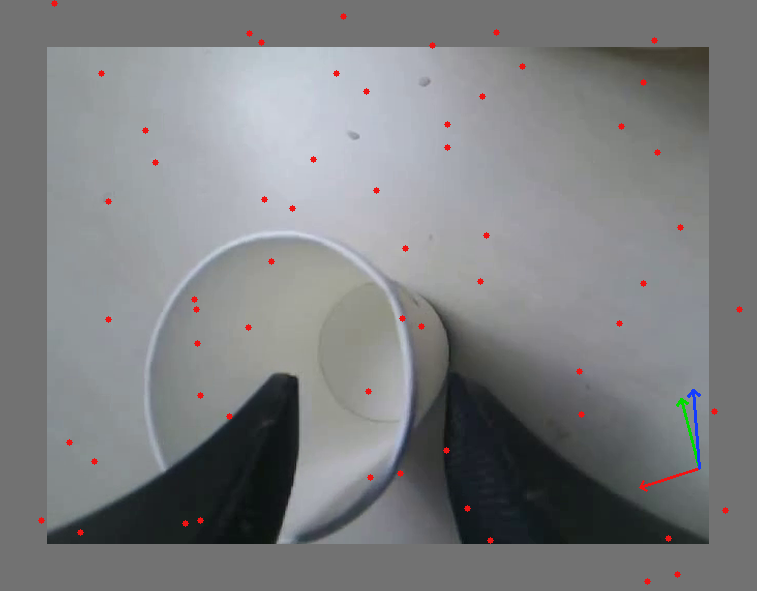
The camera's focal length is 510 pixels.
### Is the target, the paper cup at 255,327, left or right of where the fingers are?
left

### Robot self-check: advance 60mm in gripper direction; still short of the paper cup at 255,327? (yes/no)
no

